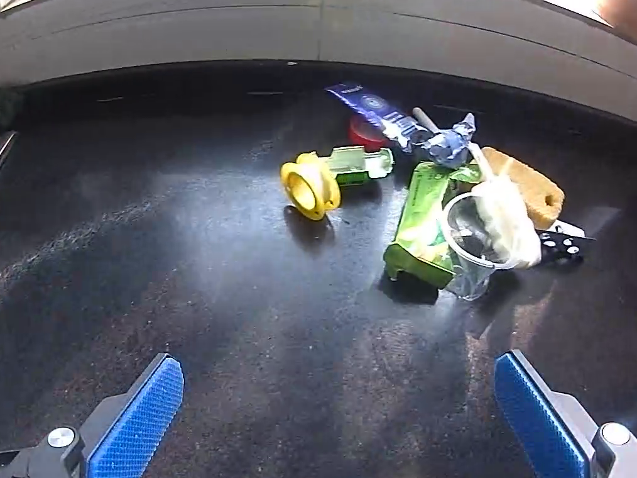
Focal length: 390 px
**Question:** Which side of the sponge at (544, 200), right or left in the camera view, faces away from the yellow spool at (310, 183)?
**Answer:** Right.

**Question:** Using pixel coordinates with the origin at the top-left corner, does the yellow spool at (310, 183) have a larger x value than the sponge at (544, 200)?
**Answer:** No.

